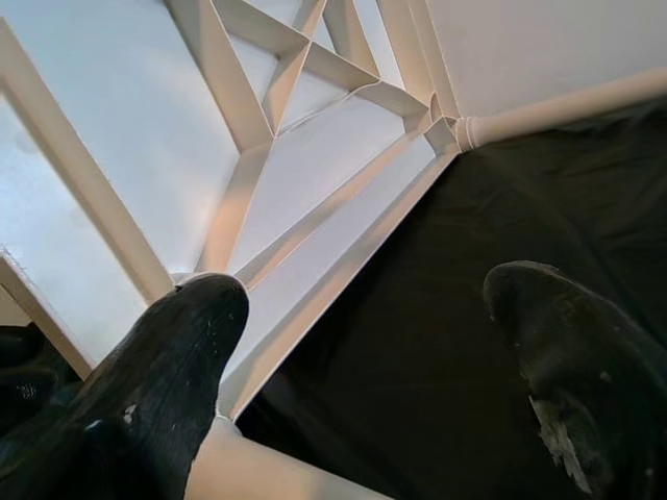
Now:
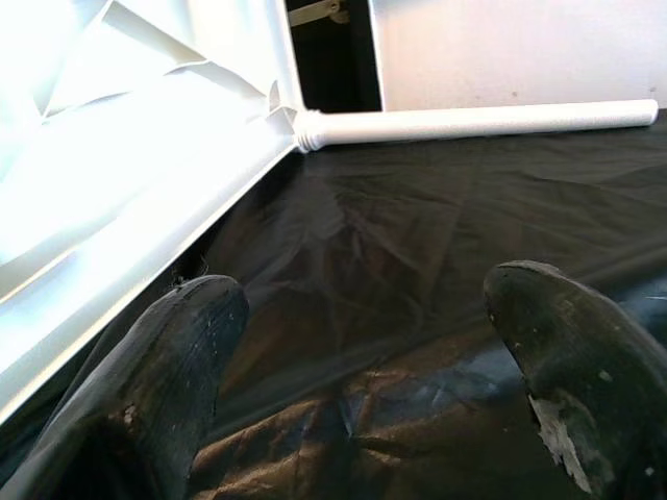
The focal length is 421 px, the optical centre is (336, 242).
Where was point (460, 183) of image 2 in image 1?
hidden
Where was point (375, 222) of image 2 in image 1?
hidden
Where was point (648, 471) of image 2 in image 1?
on the gripper
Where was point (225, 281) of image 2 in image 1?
on the gripper
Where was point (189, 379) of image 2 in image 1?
on the gripper
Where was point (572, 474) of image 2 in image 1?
on the gripper
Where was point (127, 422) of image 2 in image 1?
on the gripper
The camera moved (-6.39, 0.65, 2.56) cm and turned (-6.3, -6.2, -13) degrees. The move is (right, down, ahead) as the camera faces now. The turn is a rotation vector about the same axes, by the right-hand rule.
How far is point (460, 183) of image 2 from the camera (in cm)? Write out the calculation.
In image 1: hidden, so can't triangulate
Estimated depth ≈ 43.8 cm
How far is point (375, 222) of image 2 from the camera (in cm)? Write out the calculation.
In image 1: hidden, so can't triangulate
Estimated depth ≈ 38.1 cm
